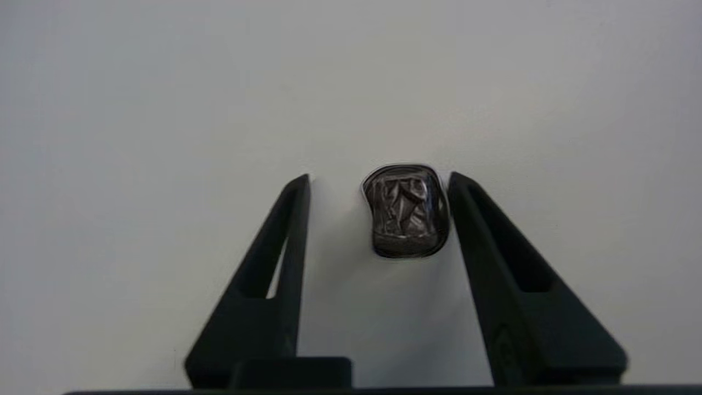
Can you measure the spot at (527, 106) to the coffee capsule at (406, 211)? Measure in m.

0.066 m

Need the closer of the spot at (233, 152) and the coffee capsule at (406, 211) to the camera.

The coffee capsule at (406, 211)

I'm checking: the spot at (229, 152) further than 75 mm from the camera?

Yep

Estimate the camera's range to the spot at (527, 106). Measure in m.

0.137 m

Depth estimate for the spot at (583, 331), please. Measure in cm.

7.2 cm

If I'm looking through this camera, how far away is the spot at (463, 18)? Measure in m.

0.143 m

